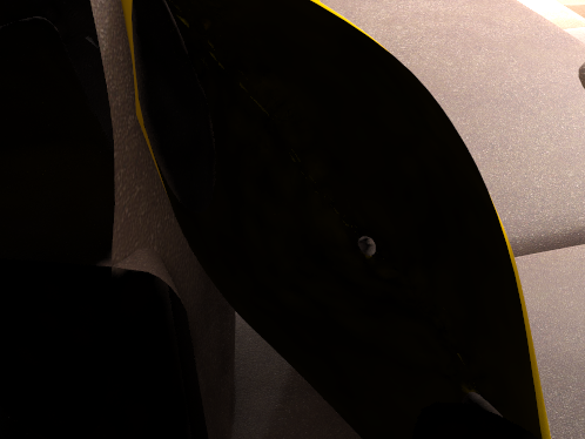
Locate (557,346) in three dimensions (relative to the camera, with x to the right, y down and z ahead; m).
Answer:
(0.28, 0.14, 1.11)

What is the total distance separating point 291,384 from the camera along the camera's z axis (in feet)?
3.49

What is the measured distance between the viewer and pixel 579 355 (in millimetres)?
1092

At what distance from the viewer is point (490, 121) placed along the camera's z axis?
1.56 metres

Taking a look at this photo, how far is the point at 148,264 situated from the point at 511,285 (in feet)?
1.10

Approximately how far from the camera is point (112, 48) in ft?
2.92

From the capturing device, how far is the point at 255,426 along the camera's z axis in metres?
1.01

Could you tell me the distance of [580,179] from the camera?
1455 millimetres

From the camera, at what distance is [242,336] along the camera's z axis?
3.74 feet

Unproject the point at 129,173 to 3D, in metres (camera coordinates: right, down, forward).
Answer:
(-0.14, -0.04, 0.89)

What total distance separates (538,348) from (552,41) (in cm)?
92

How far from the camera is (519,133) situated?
5.05 ft

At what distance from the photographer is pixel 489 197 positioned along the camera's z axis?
91 cm

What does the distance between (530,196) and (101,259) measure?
724mm

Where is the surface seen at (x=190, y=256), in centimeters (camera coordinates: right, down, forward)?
(-9, 3, 96)
